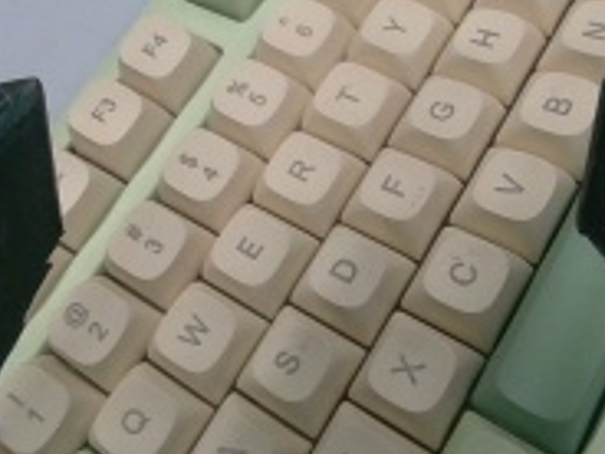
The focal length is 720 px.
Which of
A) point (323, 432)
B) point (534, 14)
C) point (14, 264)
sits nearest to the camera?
point (14, 264)

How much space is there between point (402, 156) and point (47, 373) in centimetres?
7.9

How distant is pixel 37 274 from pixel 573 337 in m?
0.084

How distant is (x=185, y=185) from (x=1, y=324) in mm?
63

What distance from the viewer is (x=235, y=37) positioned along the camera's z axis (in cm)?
16.5

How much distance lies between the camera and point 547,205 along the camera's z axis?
0.128 meters

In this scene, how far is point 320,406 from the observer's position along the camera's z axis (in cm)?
12.6

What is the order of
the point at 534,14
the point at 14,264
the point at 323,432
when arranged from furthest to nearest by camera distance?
the point at 534,14, the point at 323,432, the point at 14,264

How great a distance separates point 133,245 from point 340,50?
0.199ft

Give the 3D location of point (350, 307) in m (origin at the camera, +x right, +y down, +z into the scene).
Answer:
(0.008, 0.014, 0.129)

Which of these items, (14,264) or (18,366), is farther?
(18,366)

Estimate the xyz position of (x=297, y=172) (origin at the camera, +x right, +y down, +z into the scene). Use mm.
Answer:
(-1, -11, 142)

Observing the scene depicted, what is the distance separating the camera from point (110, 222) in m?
0.152

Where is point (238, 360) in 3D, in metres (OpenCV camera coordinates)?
(-0.012, 0.024, 0.134)

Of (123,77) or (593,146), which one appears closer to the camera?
(593,146)

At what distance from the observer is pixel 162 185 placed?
146mm

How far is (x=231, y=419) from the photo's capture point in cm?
12.7

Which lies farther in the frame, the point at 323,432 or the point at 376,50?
the point at 376,50

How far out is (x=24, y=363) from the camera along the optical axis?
13.8cm

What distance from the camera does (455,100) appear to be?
140mm

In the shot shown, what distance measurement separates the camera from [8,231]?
0.087 meters

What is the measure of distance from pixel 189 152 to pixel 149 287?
1.13 inches

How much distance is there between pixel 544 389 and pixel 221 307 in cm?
5.8
